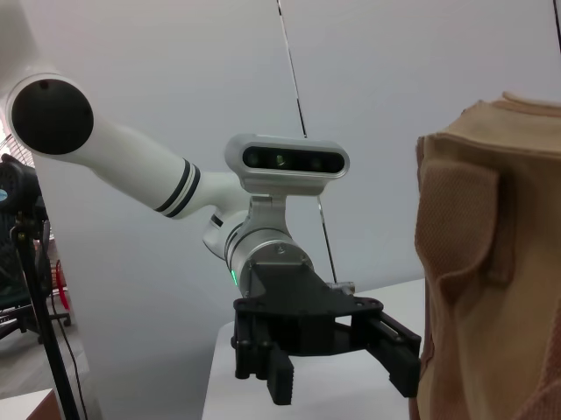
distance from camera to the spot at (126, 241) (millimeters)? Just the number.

796

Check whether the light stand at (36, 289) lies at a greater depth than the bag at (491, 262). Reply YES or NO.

YES

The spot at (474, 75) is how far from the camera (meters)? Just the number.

0.79

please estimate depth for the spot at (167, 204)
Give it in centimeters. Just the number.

51

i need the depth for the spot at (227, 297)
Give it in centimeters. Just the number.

81

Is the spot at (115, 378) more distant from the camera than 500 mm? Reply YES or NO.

YES

